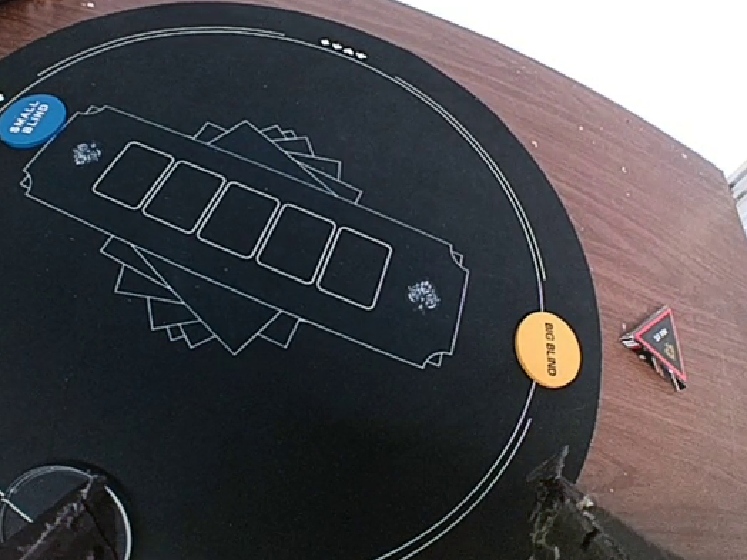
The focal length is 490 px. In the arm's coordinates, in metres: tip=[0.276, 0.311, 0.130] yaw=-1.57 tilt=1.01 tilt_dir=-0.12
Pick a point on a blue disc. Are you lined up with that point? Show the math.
Blue disc: pixel (33, 118)
Going straight down, the gripper lands at: (272, 526)
Gap right in the image ≈ -0.173 m
Gap up in the image ≈ 0.224 m
Image right, in the arm's axes = (cos(yaw), sin(yaw)) = (cos(-1.57), sin(-1.57)) = (0.001, -1.000)
Image up, in the arm's axes = (-sin(yaw), cos(yaw)) = (1.000, 0.001)
Move = gap right * image right + gap up * image up = -0.173 * (0.001, -1.000) + 0.224 * (1.000, 0.001) = (0.224, 0.173) m
Target = tip + move = (0.276, 0.311) + (0.224, 0.173) = (0.500, 0.484) m
Length of the move = sqrt(0.224^2 + 0.173^2) = 0.283 m
Lined up (within 0.02 m)? 0.283 >= 0.02, so no
